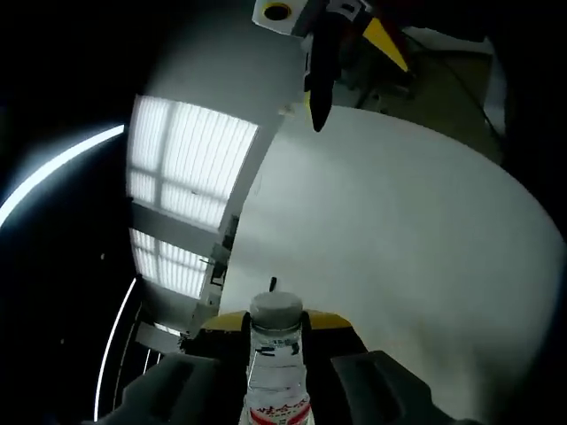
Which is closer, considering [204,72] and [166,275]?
[204,72]

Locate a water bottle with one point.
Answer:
(275, 353)

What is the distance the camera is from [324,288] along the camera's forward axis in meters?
0.204

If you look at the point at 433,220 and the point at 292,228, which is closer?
the point at 433,220

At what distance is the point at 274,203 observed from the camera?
59.8 cm

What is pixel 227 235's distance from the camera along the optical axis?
235.2cm

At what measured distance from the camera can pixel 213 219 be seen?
2.747 metres

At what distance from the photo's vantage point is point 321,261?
231 mm

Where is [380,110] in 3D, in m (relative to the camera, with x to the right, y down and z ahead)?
(0.779, -0.884, 1.100)

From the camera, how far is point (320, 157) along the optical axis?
1.161 feet

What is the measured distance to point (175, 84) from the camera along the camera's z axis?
1.447 meters

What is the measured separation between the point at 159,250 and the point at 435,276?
4.208 metres

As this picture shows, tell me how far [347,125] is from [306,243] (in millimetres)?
214

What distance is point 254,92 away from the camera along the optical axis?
63.58 inches

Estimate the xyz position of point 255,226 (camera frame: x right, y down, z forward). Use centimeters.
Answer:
(-10.0, 0.7, 77.5)

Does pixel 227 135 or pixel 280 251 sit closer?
pixel 280 251

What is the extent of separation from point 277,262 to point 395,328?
0.950 feet

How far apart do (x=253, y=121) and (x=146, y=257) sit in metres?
3.771
